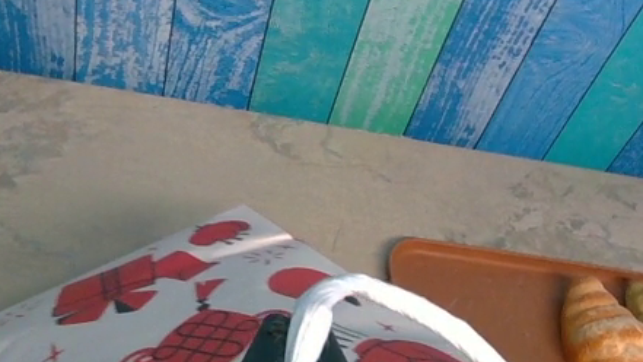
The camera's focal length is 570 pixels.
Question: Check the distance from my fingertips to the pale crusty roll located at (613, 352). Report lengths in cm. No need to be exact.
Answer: 44 cm.

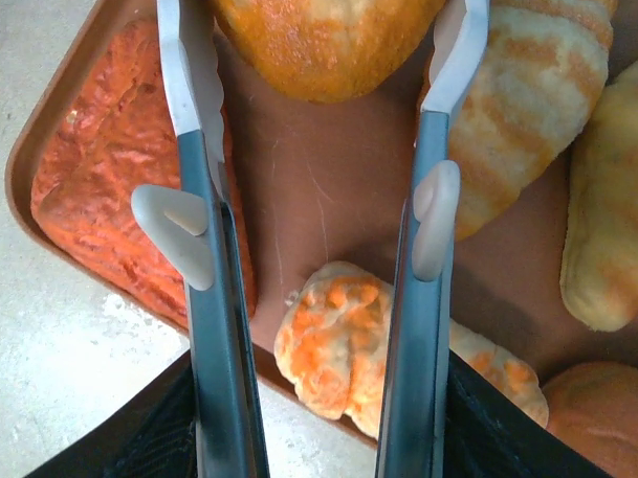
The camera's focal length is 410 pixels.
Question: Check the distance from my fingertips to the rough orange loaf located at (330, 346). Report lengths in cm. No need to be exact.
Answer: 6 cm.

